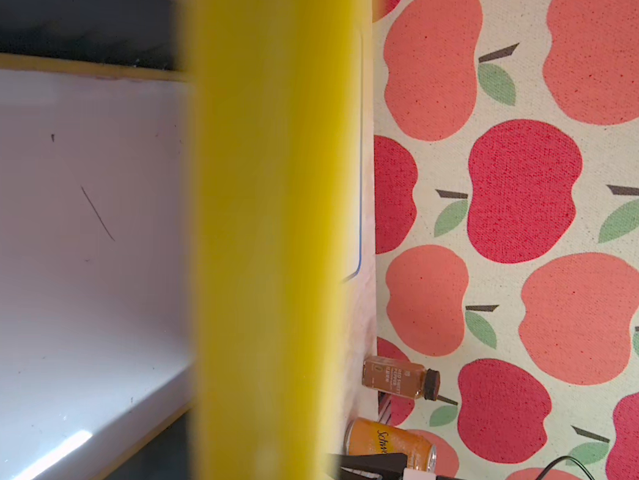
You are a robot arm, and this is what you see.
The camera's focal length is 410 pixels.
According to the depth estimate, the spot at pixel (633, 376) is 63.3 centimeters from the camera.
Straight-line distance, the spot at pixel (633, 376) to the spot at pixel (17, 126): 76.2 centimeters.
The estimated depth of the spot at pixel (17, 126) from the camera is 16.9 centimeters.
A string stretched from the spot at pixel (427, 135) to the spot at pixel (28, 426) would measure 62.6 centimeters.
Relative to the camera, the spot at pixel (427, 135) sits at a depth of 67.4 centimeters.
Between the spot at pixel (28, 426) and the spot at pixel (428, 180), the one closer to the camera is the spot at pixel (28, 426).
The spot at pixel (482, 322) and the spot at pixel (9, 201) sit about 67.9 centimeters from each other.
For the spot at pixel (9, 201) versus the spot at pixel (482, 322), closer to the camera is the spot at pixel (9, 201).
